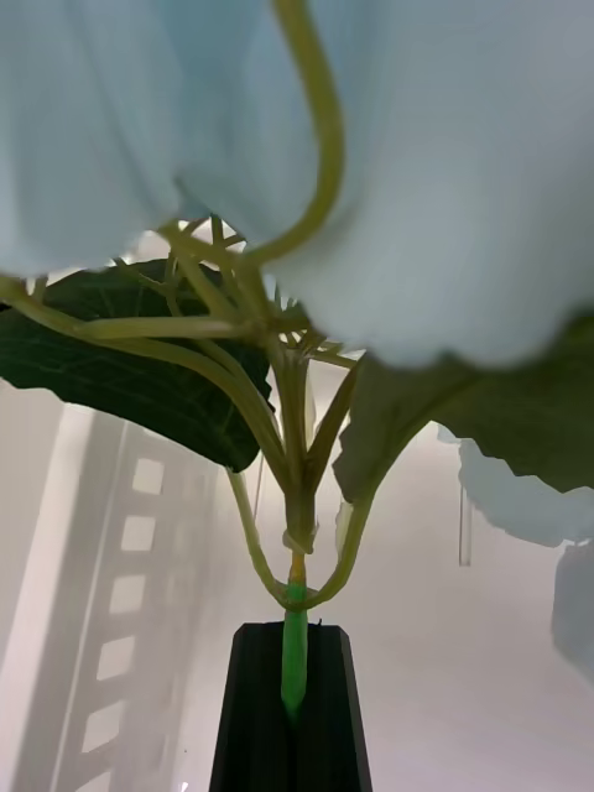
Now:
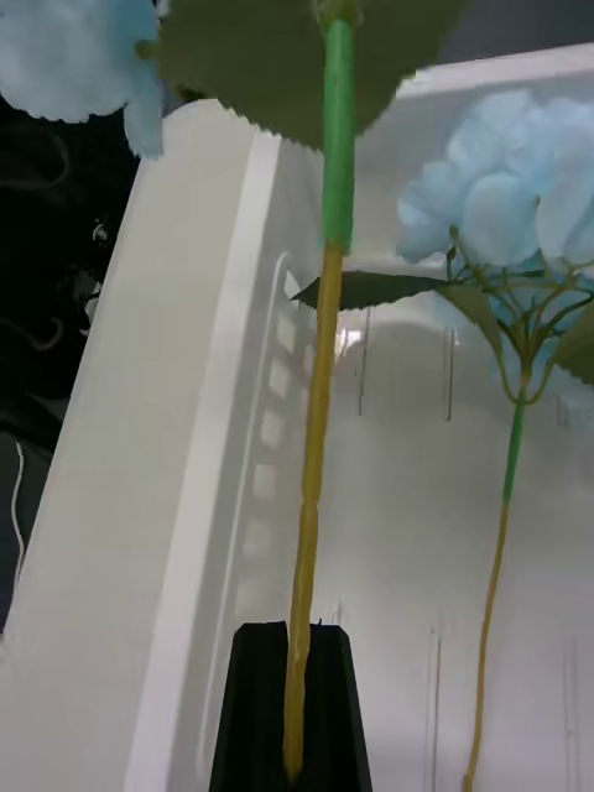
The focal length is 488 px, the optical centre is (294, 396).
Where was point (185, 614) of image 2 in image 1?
out of view
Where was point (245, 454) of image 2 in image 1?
[82, 644]
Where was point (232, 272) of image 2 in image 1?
[67, 431]
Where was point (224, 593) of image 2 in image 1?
out of view
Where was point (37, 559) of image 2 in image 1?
out of view
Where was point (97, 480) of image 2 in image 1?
out of view
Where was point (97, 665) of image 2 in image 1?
out of view
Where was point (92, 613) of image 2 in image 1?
out of view
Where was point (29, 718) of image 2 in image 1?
out of view
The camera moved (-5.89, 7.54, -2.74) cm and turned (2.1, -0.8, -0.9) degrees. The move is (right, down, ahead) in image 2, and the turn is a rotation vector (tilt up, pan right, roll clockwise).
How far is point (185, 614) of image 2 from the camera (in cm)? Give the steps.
In image 1: out of view, so can't triangulate
Depth by eye ≈ 17.7 cm
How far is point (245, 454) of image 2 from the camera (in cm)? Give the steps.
In image 1: (82, 644)
Lens distortion: small
Corrected for the turn = (82, 644) rotated by (-2.1, 0.8, 0.9) degrees = (82, 662)
Disparity in y = 662 - 454 = 208 px
Pixels from centre = 662 - 396 = 266 px
Depth = (focal length · move down - pixels from centre · move ahead) / disparity = (488 · 7.54 - 266 · (-2.74)) / 208 = (3679.52 - (-728.84)) / 208 = 4408.36 / 208 = 21.2 cm
